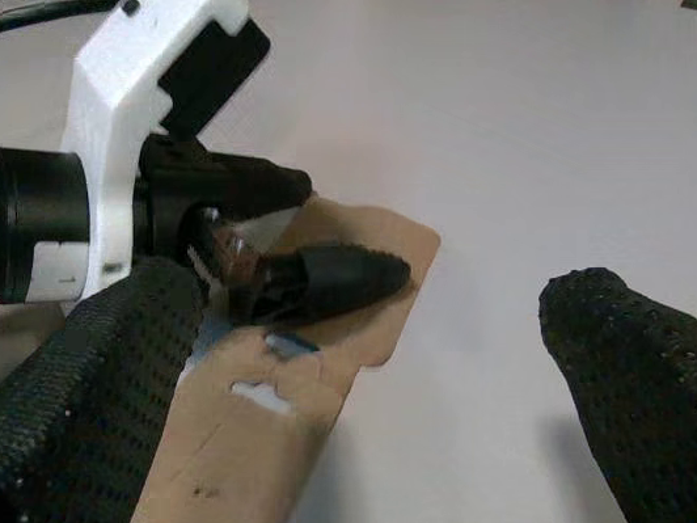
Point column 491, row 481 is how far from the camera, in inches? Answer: I'd say 6.6 inches.
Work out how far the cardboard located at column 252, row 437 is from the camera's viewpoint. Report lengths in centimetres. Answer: 17.7 centimetres or so.
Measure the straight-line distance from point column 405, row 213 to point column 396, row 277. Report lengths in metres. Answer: My estimate is 0.069 metres.
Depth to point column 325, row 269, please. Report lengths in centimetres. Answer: Point column 325, row 269 sits about 18.7 centimetres away.
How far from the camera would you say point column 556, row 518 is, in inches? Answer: Somewhere near 6.3 inches.
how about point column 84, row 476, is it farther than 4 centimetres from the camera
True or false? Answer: true
